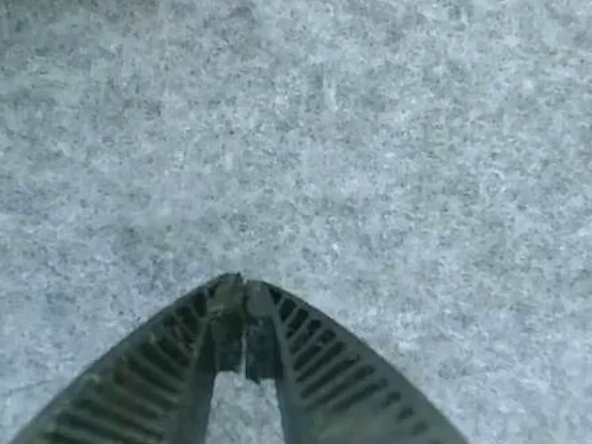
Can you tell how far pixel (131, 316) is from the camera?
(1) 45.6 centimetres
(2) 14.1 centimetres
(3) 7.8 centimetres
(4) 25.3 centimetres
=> 2
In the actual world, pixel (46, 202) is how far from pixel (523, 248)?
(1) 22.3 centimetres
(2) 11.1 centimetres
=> 2
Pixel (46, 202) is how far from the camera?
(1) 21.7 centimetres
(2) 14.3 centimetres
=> 2
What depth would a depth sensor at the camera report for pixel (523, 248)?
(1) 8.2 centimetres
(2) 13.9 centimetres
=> 2
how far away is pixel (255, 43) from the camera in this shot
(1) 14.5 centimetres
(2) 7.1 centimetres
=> 1
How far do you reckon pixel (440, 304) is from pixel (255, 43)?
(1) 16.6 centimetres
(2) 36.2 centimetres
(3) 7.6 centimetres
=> 3
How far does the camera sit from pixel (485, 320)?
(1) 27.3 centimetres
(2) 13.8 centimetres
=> 2
